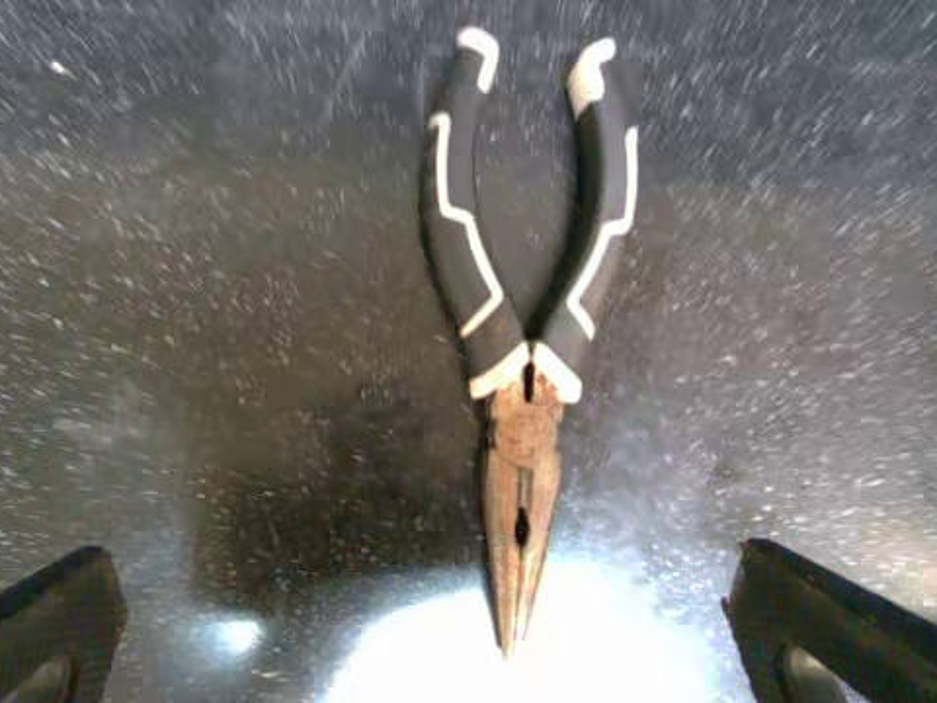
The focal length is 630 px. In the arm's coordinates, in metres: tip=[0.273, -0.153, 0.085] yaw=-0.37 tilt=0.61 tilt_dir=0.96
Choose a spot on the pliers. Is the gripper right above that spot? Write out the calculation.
Pliers: pixel (522, 372)
Spot straight below the gripper: (382, 520)
Offset right in the picture ≈ 0.035 m
Offset up in the picture ≈ 0.040 m
Picture right, in the arm's axes = (cos(yaw), sin(yaw)) = (cos(-0.37), sin(-0.37)) = (0.932, -0.362)
Picture up, in the arm's axes = (-sin(yaw), cos(yaw)) = (0.362, 0.932)
Move = offset right × picture right + offset up × picture up = 0.035 × (0.932, -0.362) + 0.040 × (0.362, 0.932) = (0.047, 0.025) m
Target = tip + move = (0.273, -0.153) + (0.047, 0.025) = (0.320, -0.128) m
Distance to move = √(0.047² + 0.025²) = 0.053 m
Lined up (within 0.02 m)? 0.053 ≥ 0.02, so no
